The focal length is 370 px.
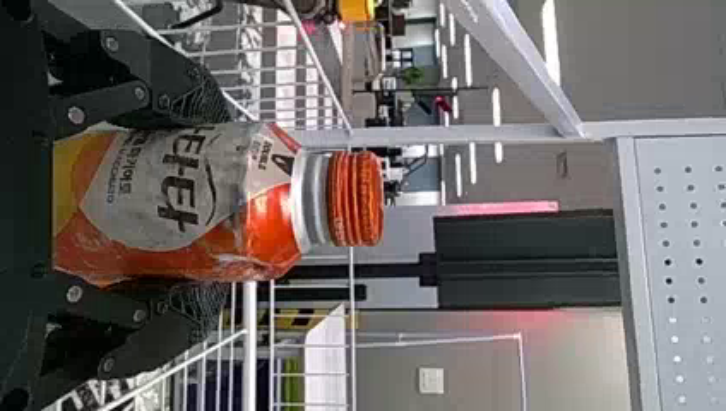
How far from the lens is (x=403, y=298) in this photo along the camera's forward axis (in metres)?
1.947

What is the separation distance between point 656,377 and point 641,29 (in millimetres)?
3119

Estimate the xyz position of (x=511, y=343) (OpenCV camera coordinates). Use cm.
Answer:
(72.9, 68.8, 182.0)

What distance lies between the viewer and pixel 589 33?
3.137 meters

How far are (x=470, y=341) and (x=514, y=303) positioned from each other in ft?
1.857

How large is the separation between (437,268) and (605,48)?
2.813m

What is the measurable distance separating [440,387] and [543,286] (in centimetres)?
93.2

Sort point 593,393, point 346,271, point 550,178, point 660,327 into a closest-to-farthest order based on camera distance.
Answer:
point 660,327, point 346,271, point 593,393, point 550,178

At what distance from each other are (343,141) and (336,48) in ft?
19.028

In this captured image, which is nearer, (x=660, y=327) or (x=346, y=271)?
(x=660, y=327)

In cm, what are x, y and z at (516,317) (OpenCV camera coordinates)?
(76.7, 57.0, 185.0)

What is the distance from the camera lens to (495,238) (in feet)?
4.122

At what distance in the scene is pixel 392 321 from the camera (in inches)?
76.98

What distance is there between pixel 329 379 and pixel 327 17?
13.863 feet

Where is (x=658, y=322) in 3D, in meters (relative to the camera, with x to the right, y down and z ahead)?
(0.249, 0.100, 0.310)

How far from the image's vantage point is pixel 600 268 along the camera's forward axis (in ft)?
3.896

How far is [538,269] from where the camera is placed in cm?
121.0

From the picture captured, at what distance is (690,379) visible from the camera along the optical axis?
30.3 centimetres

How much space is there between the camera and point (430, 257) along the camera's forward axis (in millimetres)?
1224

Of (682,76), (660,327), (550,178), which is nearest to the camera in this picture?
(660,327)

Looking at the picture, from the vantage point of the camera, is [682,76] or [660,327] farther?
[682,76]

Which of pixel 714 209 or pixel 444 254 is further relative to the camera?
pixel 444 254

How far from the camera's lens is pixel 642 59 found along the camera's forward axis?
8.298 ft
